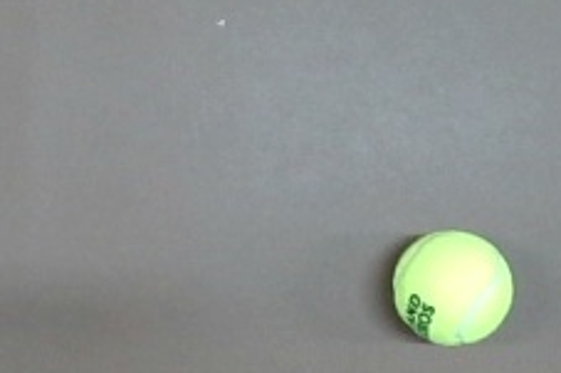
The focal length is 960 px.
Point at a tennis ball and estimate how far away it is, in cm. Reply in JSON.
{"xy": [453, 275], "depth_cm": 55.0}
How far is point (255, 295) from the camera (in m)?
0.59
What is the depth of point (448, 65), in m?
0.58
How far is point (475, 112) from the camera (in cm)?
58.2
